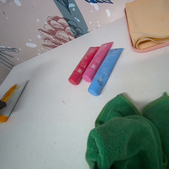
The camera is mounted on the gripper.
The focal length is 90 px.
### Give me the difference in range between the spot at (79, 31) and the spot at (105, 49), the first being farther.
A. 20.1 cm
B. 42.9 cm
A.

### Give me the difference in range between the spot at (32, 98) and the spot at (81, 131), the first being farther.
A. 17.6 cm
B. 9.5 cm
A.

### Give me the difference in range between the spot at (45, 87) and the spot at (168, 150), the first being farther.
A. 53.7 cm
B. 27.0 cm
B.

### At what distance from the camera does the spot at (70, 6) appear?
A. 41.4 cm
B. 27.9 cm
A.

